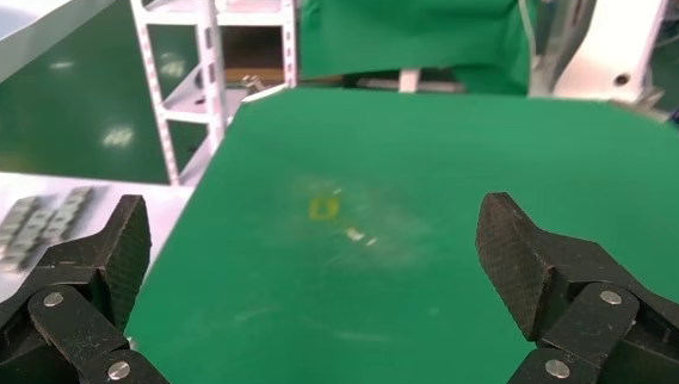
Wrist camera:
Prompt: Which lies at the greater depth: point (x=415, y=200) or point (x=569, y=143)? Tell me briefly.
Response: Point (x=569, y=143) is more distant.

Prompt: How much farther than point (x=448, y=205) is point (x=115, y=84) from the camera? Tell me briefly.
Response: Point (x=115, y=84) is farther by 198.2 centimeters.

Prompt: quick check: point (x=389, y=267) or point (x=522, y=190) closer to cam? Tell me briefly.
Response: Point (x=389, y=267).

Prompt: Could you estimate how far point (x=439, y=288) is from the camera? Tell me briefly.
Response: Close to 50.0 centimeters.

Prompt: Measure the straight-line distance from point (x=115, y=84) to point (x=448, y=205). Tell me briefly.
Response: Looks like 243.5 centimeters.

